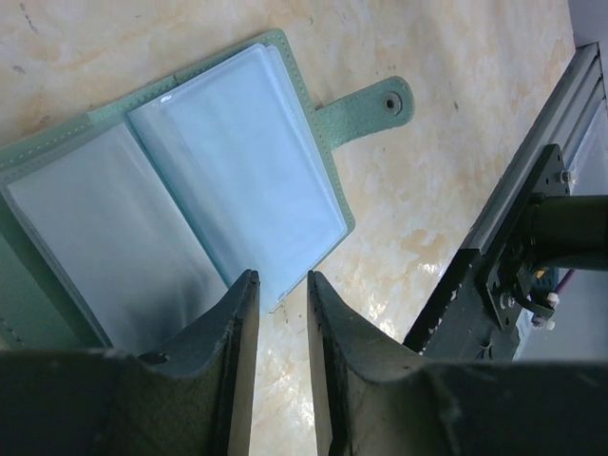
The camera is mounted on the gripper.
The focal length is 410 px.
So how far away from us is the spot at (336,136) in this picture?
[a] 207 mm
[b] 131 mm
[a] 207 mm
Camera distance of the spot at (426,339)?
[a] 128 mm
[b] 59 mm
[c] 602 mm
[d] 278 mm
[d] 278 mm
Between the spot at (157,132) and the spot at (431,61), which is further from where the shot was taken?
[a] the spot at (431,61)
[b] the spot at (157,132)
[a] the spot at (431,61)
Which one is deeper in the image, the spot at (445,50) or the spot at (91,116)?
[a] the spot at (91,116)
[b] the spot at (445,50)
[b] the spot at (445,50)
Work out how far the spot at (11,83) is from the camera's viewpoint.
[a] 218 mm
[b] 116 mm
[b] 116 mm
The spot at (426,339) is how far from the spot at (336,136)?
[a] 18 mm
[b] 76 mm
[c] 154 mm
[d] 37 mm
[c] 154 mm
